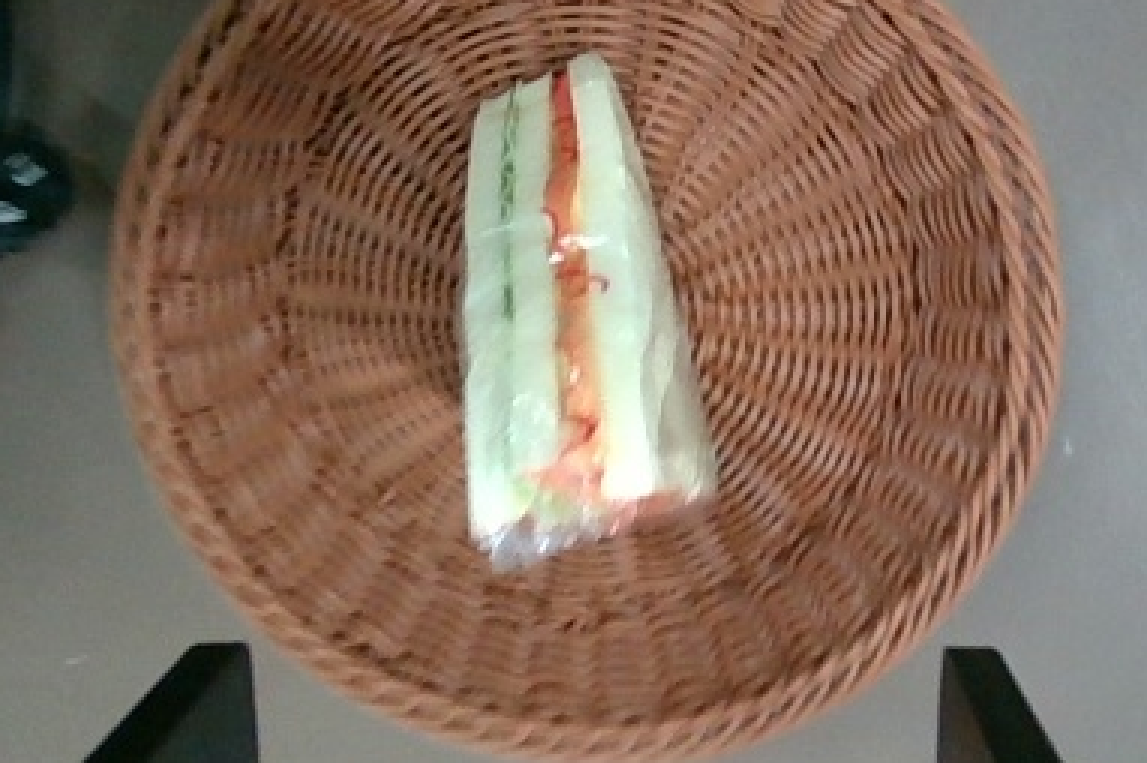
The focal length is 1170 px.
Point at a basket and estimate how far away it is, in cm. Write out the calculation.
Position in the image: (863, 578)
Endpoints: (236, 600), (934, 2)
Size in pixels = sqrt((934 - 236)**2 + (600 - 2)**2) = 919 px
True size ~ 28.8 cm
Depth = focal length * true size / size in pixels = 1170 * 28.8 / 919 = 36.7 cm
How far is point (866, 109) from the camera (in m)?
0.377
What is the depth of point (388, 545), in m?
0.411
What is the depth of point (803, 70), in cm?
38.3
